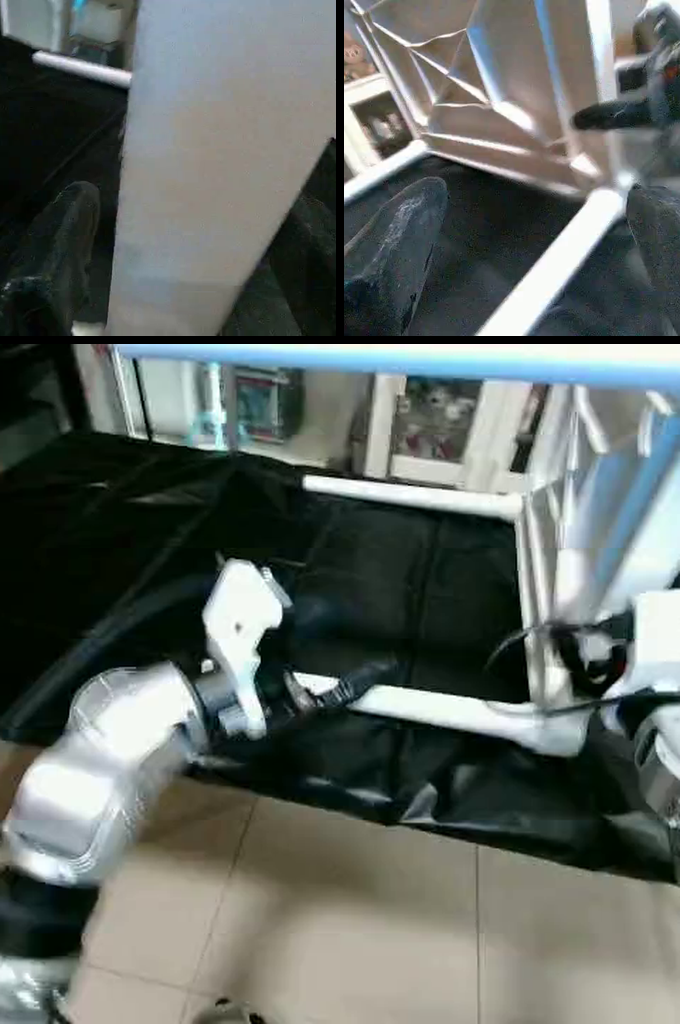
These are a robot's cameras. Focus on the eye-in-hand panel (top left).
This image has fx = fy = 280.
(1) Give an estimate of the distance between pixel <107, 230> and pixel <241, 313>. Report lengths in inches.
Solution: approx 5.2 inches
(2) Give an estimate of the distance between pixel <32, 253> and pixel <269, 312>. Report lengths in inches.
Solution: approx 8.5 inches
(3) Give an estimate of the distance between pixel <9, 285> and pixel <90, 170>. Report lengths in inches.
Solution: approx 10.7 inches
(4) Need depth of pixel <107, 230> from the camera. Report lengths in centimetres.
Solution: 25.5 centimetres, roughly.
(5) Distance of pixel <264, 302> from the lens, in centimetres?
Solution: Depth: 22.8 centimetres.
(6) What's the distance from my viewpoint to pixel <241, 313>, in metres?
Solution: Roughly 0.215 metres from the viewpoint.
